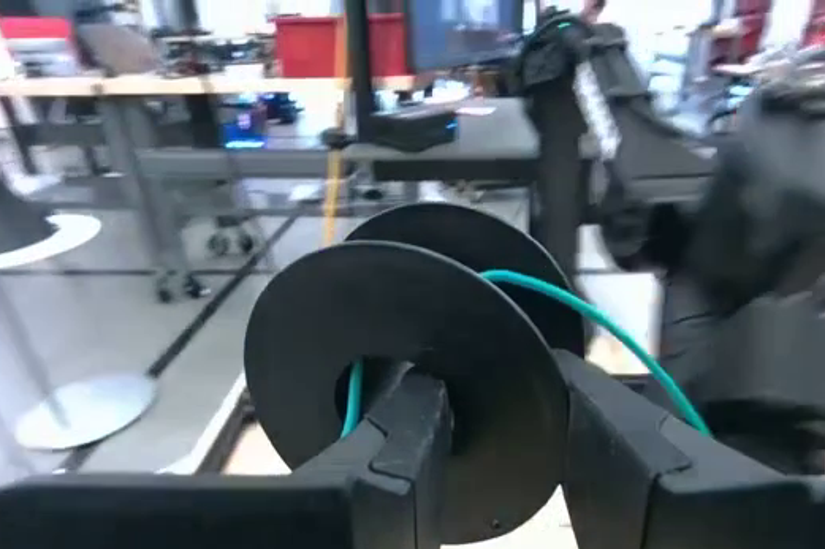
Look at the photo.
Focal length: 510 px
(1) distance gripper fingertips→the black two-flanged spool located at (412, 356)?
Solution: roughly 2.8 cm
